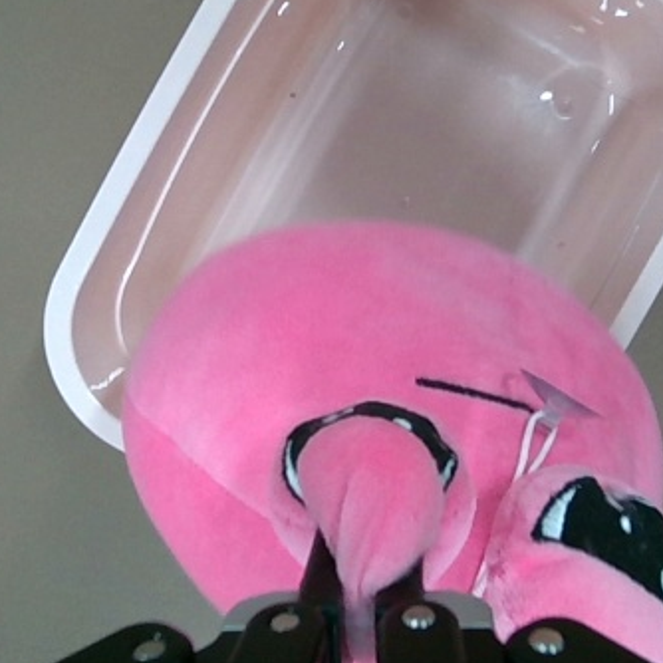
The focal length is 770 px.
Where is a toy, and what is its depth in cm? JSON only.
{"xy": [380, 386], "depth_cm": 21.5}
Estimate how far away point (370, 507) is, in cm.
15.6
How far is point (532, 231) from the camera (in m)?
0.48
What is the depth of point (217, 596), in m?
0.22
